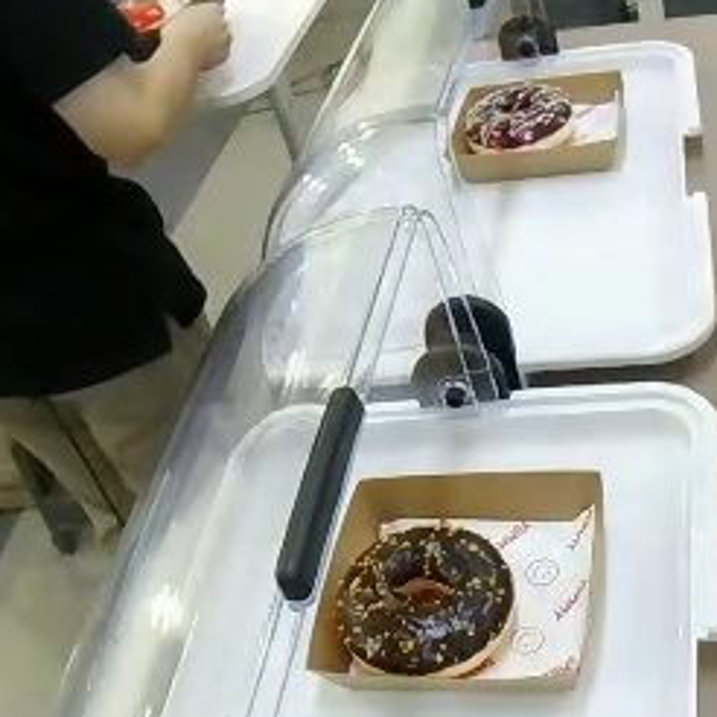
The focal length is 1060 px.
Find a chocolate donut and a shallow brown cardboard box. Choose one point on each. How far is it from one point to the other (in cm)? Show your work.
Chocolate donut: pixel (426, 598), depth: about 54.6 cm
Shallow brown cardboard box: pixel (529, 491), depth: about 58.7 cm
Offset in the image plane: about 8.0 cm
Depth offset = 58.7 - 54.6 = 4.1 cm
Total distance = sqrt(offset in the image plane^2 + depth offset^2) = sqrt(8.0^2 + 4.1^2) = 9.0 cm
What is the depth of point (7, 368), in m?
1.00
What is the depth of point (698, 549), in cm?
53.3
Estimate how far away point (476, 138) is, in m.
0.85
